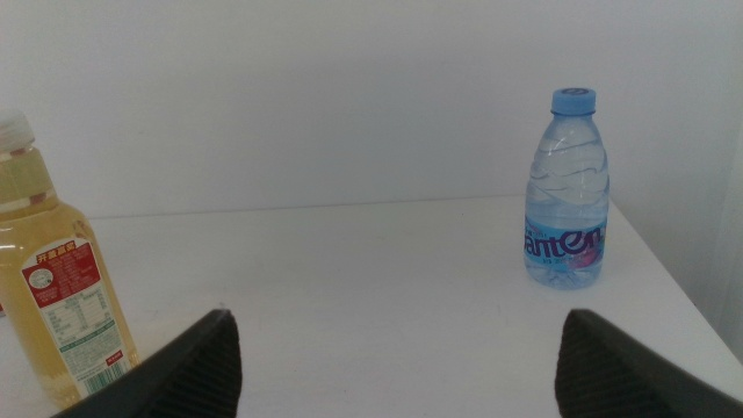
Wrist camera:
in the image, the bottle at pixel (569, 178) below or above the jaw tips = Above.
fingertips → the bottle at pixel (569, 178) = 33.9cm.
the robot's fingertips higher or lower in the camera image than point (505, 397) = Higher.
